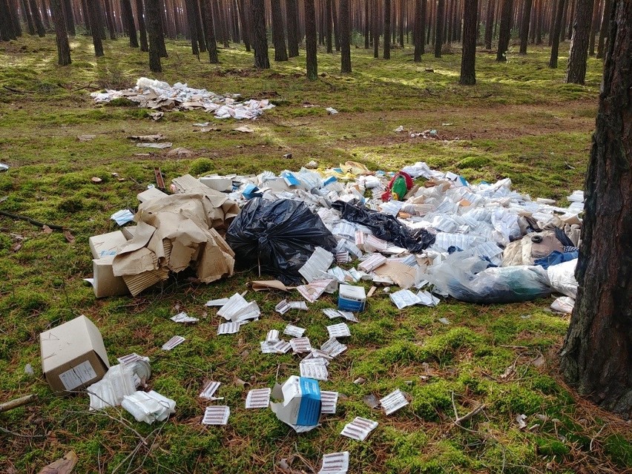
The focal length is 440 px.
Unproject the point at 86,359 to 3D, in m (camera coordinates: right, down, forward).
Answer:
(-1.34, 0.71, 2.55)

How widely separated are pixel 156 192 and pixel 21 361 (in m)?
2.28

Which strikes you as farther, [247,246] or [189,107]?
[189,107]

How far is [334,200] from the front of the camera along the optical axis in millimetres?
5203

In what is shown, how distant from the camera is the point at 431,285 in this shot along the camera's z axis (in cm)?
374

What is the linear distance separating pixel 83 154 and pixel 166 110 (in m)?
4.08

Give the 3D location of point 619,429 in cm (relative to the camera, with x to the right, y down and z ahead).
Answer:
(147, 93, 212)

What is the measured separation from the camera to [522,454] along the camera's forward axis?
6.75 ft

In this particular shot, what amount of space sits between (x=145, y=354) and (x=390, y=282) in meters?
2.05

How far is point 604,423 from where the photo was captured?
215 centimetres

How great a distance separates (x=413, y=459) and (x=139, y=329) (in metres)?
2.08

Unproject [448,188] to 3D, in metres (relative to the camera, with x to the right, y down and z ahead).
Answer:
(1.71, -0.62, 5.65)

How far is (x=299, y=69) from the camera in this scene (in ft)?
57.2

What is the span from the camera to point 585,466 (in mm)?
2012

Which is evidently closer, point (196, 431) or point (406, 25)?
point (196, 431)

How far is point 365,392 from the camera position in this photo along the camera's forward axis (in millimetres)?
2557

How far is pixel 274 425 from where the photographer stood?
2311mm

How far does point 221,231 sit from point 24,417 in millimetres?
2312

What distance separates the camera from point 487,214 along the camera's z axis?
482 cm

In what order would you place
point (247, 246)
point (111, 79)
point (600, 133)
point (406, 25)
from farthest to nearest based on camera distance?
1. point (406, 25)
2. point (111, 79)
3. point (247, 246)
4. point (600, 133)

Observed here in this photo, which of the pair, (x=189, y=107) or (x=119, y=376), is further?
(x=189, y=107)

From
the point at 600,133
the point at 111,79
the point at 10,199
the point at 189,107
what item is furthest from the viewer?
the point at 111,79

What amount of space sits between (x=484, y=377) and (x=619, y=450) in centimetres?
70
